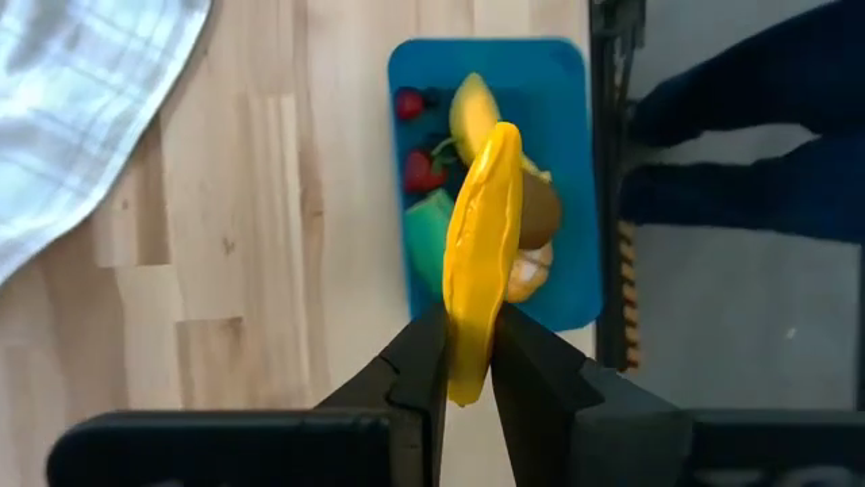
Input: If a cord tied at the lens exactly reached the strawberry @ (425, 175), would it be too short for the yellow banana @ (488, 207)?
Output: no
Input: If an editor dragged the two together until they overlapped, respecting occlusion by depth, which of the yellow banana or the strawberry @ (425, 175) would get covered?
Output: the strawberry
